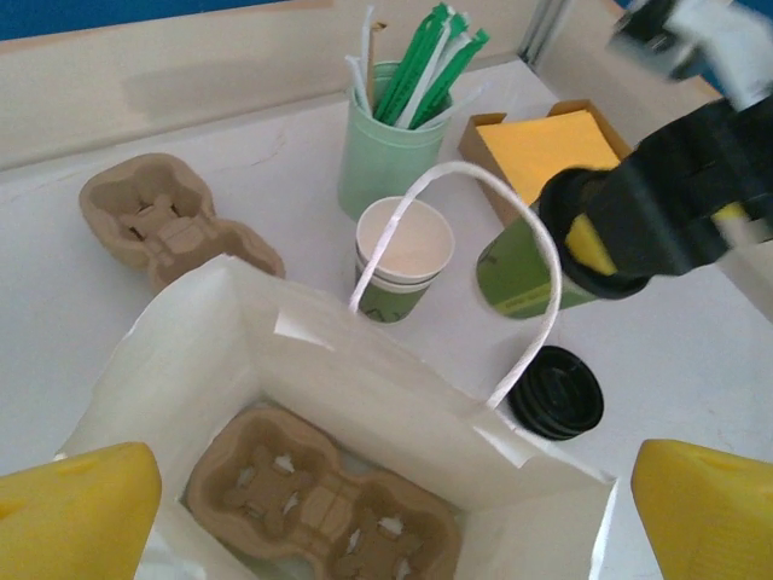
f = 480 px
Operator: Say the move that gets the fingers lined up with the brown moulded-pulp cup carrier near x=320, y=500. Report lengths in mm.
Robot: Left: 56 millimeters; down: 244 millimeters.
Operator: Project the fingertip-to-loose black lid near x=556, y=392 vector onto the approach axis: how long is it in mm?
Robot: 323 millimeters.
Operator: how far sideways is the loose black lid near x=556, y=392 from the tool tip
Report lengths in mm.
Robot: Right: 169 millimeters.
